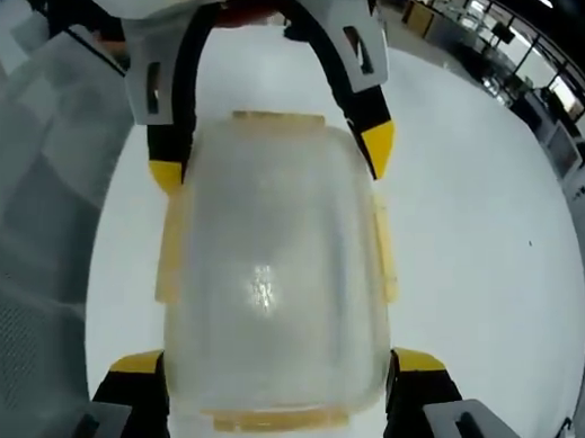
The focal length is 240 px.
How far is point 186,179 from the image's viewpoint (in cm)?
14.5

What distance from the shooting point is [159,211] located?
184mm

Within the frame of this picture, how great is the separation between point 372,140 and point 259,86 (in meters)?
0.215

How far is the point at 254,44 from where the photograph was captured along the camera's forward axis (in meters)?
0.333

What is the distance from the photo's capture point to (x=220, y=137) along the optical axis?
6.23 inches

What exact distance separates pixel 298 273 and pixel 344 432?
0.143m

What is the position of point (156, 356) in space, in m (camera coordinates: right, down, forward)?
(-0.059, 0.059, 0.079)

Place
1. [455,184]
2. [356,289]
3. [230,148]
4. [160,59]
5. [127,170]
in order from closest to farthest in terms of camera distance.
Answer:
[160,59] < [356,289] < [230,148] < [127,170] < [455,184]

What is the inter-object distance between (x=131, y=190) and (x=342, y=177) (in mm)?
187

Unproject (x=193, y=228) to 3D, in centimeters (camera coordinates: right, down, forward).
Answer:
(-5.9, 0.5, 13.3)

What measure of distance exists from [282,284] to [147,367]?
82 millimetres

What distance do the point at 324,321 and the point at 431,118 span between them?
35.5 centimetres

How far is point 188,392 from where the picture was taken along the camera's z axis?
0.299 feet

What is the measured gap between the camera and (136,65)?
0.276 ft

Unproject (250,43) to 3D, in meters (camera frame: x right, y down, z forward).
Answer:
(-0.066, -0.315, 0.335)

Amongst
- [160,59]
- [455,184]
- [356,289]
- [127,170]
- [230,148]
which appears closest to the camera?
[160,59]

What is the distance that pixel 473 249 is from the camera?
0.220 meters

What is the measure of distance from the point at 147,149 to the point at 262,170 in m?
0.150

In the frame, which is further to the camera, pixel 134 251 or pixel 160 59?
pixel 134 251

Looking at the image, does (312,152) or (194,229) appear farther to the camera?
(312,152)

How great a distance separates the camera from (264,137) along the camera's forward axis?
0.162m

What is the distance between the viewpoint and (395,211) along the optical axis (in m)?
0.218

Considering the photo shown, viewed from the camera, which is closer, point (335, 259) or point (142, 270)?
point (335, 259)
